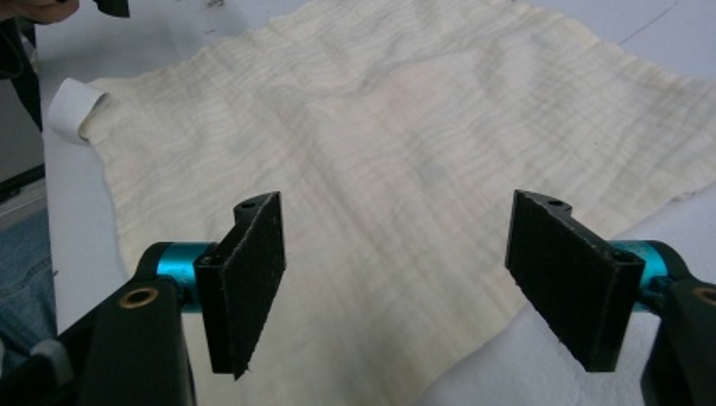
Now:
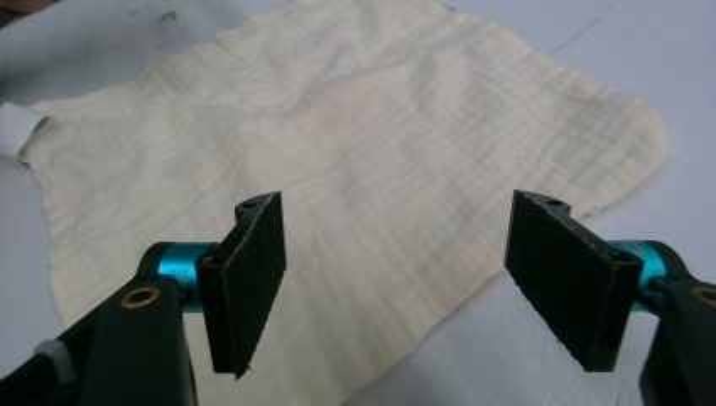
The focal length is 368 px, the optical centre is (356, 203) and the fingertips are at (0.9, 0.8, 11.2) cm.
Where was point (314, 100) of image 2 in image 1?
[380, 83]
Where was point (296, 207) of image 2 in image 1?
[371, 184]
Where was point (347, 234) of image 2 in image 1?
[425, 211]
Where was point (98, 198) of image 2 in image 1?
[162, 173]
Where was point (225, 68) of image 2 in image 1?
[281, 51]
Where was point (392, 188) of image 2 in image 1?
[468, 169]
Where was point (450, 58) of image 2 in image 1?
[516, 45]
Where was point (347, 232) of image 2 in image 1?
[425, 209]
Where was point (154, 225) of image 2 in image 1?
[221, 200]
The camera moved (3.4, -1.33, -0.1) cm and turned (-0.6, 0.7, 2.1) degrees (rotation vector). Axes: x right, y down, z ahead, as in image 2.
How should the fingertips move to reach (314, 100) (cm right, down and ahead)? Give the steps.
Same point in image 1: (380, 83)
Lens distortion: small
Without the rotation = (380, 83) rotated by (0.6, -0.7, -2.1) degrees = (371, 78)
Shift in x = 371 - 314 = 57 px
Pixels from centre = 371 - 356 = 15 px
Depth = (focal length * move right - pixels from centre * move ahead) / shift = (368 * 3.4 - 15 * (-0.1)) / 57 = (1251.2 - (-1.5)) / 57 = 1252.7 / 57 = 22.0 cm
Right of the camera = (x - centre x) * depth / focal length = (314 - 356) * 22.0 / 368 = -2.5 cm
Down from the camera = (y - centre y) * depth / focal length = (100 - 203) * 22.0 / 368 = -6.2 cm
Offset = (right, down, depth) - fingertips = (-2.5, -6.2, 22.0) - (0.9, 0.8, 11.2) = (-3.4, -7.0, 10.8) cm
Between the fingers? no
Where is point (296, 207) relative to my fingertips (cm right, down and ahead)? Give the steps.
Same point in image 1: (371, 184)
Lens distortion: small
Without the rotation = (371, 184) rotated by (0.6, -0.7, -2.1) degrees = (366, 180)
Shift in x = 366 - 296 = 70 px
Pixels from centre = 366 - 356 = 10 px
Depth = (focal length * move right - pixels from centre * move ahead) / shift = (368 * 3.4 - 10 * (-0.1)) / 70 = (1251.2 - (-1)) / 70 = 1252.2 / 70 = 17.9 cm
Right of the camera = (x - centre x) * depth / focal length = (296 - 356) * 17.9 / 368 = -2.9 cm
Down from the camera = (y - centre y) * depth / focal length = (207 - 203) * 17.9 / 368 = 0.2 cm
Offset = (right, down, depth) - fingertips = (-2.9, 0.2, 17.9) - (0.9, 0.8, 11.2) = (-3.8, -0.6, 6.7) cm
Between the fingers? no
